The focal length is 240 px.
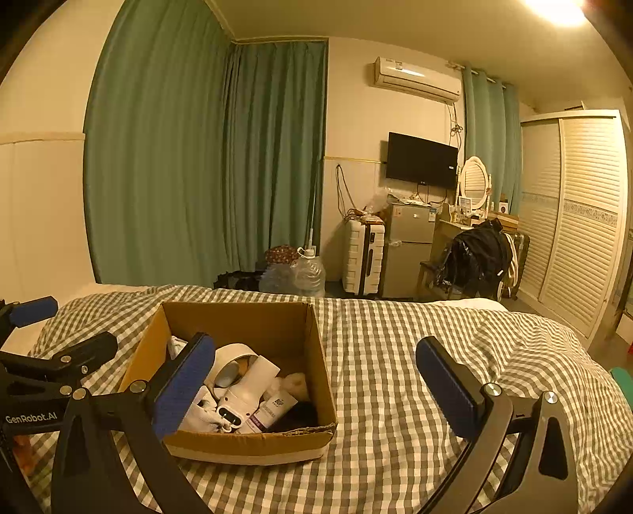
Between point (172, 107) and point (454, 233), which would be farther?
point (454, 233)

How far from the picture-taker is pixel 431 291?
75.72 inches

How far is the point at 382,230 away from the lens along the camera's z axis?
69.73 inches

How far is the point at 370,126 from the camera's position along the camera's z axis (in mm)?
1914

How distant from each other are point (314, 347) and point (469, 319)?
1.322ft

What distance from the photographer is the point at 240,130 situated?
194.0cm

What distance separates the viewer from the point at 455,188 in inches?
78.03

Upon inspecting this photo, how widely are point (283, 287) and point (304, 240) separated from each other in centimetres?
66.8

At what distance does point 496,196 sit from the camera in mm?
1946

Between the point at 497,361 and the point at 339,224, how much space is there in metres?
1.948

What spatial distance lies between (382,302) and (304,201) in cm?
184.5

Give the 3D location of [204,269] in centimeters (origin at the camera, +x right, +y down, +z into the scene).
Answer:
(-89.2, 4.3, 179.8)

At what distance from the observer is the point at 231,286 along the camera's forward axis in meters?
2.034

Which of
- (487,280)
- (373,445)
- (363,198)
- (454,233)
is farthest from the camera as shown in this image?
(363,198)

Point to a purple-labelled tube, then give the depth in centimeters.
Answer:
(273,411), 24.1 centimeters

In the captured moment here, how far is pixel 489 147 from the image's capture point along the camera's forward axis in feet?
5.944

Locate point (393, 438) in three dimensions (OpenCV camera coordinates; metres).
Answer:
(0.092, 0.211, 0.228)

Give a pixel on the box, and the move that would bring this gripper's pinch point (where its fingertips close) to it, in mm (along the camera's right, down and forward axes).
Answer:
(231, 445), offset (-75, 119, 28)

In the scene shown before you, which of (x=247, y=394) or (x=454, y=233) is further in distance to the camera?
(x=454, y=233)
